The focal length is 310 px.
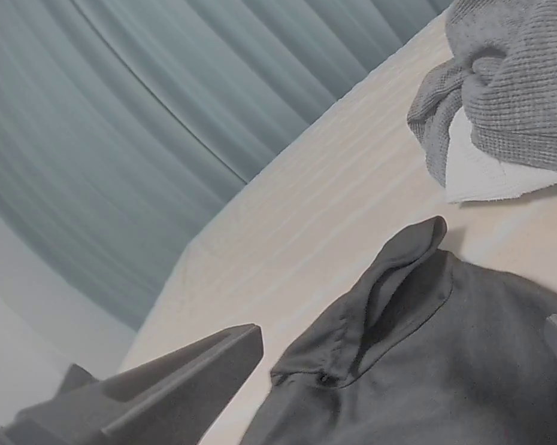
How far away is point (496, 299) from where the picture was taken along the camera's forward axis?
0.114m

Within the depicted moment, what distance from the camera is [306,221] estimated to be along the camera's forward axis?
0.444 meters

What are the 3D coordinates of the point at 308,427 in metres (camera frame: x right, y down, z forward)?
(0.010, 0.129, 0.184)

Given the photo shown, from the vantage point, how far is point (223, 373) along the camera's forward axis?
87 mm

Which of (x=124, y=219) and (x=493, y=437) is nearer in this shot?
(x=493, y=437)

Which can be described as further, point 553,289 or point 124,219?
point 124,219

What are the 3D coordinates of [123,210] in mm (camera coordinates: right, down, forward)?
(-885, -44, 1805)

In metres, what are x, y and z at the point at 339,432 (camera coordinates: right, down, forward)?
(0.026, 0.119, 0.161)

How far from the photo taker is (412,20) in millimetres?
1061

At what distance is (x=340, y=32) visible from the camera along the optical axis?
114.7 cm

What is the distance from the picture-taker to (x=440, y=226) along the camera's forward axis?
0.550ft

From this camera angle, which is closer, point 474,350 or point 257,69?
point 474,350

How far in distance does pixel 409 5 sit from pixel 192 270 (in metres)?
1.301

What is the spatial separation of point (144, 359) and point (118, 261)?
1.441 meters

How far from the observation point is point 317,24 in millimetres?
1150

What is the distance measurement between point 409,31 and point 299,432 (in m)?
1.409

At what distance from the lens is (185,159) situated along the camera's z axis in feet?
5.157

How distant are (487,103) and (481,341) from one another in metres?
0.119

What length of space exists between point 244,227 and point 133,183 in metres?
1.192

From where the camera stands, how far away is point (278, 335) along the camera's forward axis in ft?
1.014

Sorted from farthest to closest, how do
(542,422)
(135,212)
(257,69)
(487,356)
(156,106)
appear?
(135,212), (156,106), (257,69), (487,356), (542,422)

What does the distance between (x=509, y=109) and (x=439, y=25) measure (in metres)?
0.823

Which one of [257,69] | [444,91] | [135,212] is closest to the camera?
[444,91]
